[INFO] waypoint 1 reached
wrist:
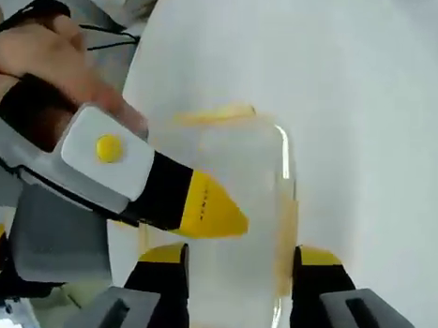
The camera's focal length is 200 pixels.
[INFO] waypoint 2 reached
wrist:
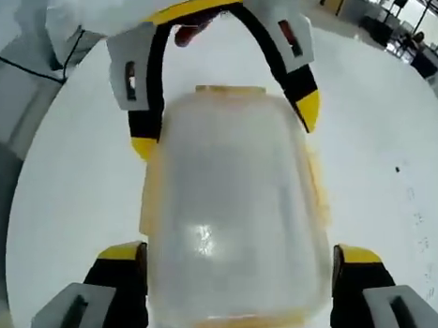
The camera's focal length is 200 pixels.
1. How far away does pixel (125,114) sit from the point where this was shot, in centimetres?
24.7
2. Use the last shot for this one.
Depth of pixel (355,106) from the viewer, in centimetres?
27.8
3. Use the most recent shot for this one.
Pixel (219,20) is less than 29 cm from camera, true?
No.
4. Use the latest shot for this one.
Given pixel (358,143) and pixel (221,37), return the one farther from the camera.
pixel (221,37)
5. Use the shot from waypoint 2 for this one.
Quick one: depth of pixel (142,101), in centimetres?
11.4
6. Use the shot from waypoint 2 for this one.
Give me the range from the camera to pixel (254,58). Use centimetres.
32.6
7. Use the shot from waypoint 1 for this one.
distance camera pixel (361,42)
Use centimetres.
16.5
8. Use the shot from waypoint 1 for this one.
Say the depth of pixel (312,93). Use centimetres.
18.4
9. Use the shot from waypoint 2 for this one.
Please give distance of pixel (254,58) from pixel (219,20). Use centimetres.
23.1
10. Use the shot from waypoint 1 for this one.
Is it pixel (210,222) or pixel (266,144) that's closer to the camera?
pixel (210,222)
